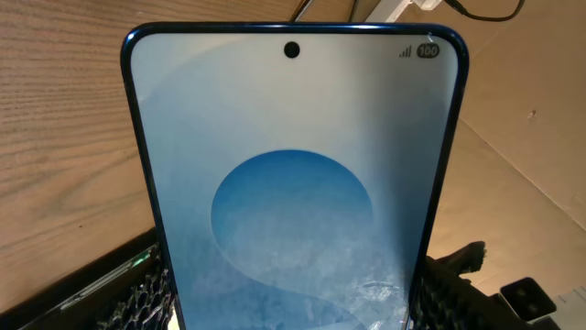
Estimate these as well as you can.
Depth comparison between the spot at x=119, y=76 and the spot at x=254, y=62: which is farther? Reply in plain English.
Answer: I think the spot at x=119, y=76.
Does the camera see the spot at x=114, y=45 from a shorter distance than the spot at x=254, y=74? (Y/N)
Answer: N
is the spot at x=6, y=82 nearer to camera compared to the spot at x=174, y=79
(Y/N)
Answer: N
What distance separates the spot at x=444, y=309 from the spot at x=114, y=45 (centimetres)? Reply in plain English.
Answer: I get 17.5 cm.
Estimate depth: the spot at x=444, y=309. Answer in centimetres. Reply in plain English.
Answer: About 8.0 cm.
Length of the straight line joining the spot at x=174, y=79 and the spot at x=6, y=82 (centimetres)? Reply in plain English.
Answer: Best guess: 10.7 cm.
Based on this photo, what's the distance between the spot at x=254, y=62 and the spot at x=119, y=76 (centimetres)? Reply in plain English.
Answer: About 13.5 cm, straight-line.
